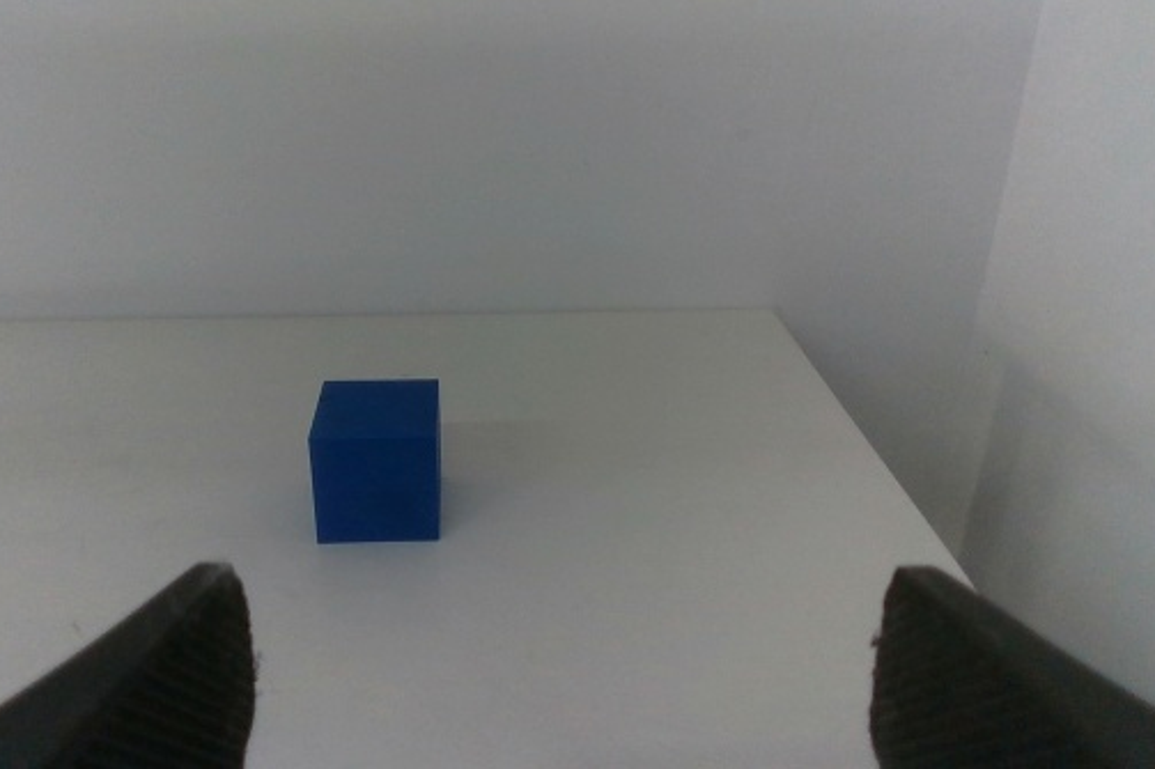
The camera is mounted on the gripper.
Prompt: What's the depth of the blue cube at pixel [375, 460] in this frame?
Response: 407 millimetres

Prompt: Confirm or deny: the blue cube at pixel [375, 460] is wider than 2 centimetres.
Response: yes

